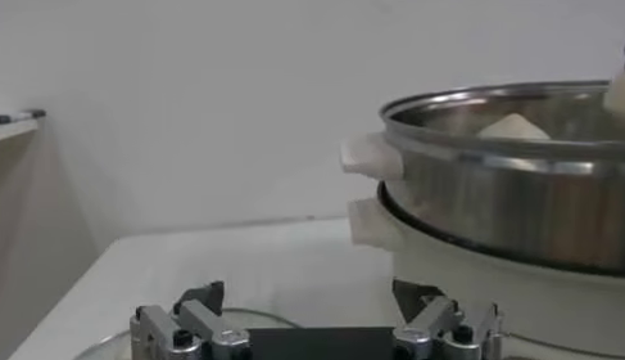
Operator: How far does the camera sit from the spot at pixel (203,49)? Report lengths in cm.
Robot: Depth: 65.1 cm.
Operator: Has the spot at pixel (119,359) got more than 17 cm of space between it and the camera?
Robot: yes
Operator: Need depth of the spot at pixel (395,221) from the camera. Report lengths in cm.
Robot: Somewhere near 32.7 cm.
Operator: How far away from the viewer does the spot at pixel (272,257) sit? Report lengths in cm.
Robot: 61.1 cm or so.
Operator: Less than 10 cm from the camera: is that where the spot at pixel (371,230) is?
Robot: no
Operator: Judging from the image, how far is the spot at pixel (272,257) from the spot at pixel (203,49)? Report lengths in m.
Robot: Best guess: 0.336 m.
